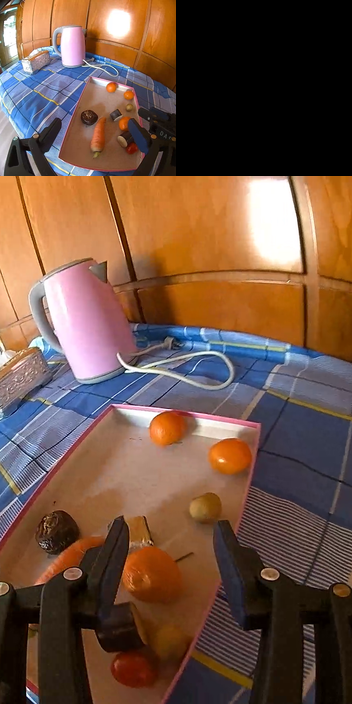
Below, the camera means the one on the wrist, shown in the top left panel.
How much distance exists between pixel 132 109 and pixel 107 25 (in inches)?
20.19

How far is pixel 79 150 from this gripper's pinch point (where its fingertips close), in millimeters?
103

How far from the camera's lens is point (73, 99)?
277 mm

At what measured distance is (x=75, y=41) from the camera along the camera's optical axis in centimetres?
38.1

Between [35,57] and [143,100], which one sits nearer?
[143,100]

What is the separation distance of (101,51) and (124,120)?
49.1 centimetres

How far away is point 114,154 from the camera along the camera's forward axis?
14.3cm

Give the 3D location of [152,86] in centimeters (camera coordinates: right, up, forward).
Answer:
(36.8, 1.4, 37.3)

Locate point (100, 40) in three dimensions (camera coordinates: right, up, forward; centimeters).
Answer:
(8.0, 32.8, 50.3)

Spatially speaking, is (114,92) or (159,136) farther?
(114,92)

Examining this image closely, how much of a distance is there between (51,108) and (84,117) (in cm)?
11.0

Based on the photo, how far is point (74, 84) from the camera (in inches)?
13.42

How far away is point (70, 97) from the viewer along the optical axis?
282 mm

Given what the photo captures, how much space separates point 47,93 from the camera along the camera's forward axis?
29.2 centimetres

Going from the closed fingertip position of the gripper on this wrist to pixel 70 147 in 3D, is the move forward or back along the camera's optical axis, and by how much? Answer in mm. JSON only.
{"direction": "forward", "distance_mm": 24}

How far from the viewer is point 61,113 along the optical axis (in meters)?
0.228

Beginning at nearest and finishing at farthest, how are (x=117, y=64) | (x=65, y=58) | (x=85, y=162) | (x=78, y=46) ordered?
(x=85, y=162)
(x=78, y=46)
(x=65, y=58)
(x=117, y=64)

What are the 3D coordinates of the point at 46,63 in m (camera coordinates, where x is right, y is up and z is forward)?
(-0.274, 0.163, 0.480)

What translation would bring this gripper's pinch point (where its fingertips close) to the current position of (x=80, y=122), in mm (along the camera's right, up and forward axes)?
(-31, -46, 80)

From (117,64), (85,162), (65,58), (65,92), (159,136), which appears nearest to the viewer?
(159,136)

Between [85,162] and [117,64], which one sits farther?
[117,64]

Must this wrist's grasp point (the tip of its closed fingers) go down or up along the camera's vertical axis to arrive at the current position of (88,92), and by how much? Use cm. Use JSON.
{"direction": "up", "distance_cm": 2.9}

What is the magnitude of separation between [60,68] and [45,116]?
31.9 cm

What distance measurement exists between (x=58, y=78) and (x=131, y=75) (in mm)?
399

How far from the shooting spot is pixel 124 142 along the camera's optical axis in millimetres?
144

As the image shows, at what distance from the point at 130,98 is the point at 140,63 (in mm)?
337

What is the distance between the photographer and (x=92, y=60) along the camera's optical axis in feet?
1.868
